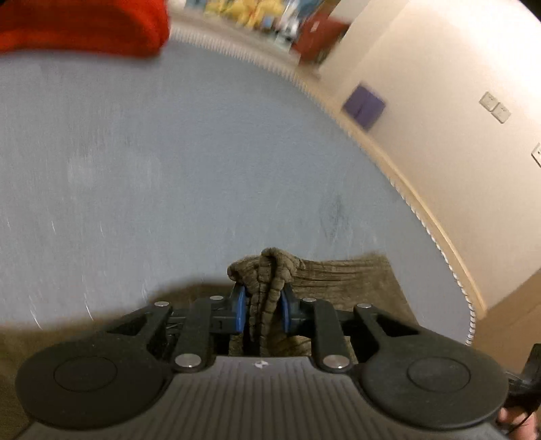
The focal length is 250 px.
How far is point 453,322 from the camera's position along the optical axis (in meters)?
0.48

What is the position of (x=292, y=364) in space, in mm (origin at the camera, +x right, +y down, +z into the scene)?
(8, 37, 61)

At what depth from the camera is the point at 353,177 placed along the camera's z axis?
683mm

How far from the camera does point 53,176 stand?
221 millimetres

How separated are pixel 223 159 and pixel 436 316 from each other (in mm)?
560

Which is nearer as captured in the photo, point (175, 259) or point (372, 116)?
point (175, 259)

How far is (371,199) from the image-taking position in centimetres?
64.7

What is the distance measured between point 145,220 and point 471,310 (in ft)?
3.06

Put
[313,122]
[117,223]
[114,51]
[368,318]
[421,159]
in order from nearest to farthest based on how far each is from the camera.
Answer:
1. [368,318]
2. [117,223]
3. [114,51]
4. [313,122]
5. [421,159]

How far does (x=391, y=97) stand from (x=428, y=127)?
11.40 inches

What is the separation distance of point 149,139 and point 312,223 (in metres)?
0.30

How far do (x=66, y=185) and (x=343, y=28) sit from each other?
1.45 metres

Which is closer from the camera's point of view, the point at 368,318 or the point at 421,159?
the point at 368,318

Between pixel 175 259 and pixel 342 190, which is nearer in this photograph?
pixel 175 259

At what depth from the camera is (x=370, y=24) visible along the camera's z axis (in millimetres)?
1031

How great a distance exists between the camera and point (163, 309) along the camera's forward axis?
91mm

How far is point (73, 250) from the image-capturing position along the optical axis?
7.59 inches

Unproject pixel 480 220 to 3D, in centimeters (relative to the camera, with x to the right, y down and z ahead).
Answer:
(99.1, -2.4, 83.2)

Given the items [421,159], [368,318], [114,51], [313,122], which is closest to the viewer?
[368,318]

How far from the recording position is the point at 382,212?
0.63 m

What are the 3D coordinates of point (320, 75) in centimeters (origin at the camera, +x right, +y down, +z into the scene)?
(33.6, -89.9, 129.1)

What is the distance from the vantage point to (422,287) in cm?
49.1

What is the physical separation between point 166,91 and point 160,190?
0.32 metres
